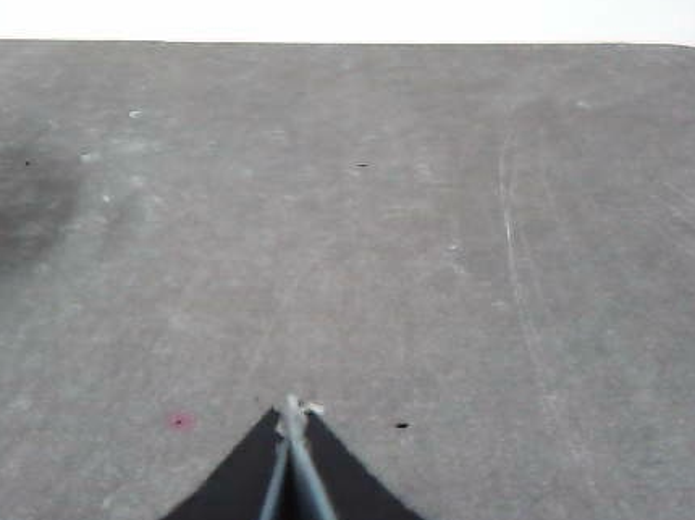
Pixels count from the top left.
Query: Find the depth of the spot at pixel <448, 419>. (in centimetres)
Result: 29.7 centimeters
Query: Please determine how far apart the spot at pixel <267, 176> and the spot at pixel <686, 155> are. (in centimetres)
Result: 29.2 centimeters
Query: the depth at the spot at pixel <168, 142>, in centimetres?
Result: 51.8 centimeters
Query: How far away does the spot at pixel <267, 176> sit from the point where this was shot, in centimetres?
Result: 47.8 centimeters
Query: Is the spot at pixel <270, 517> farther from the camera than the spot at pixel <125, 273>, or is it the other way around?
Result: the spot at pixel <125, 273>
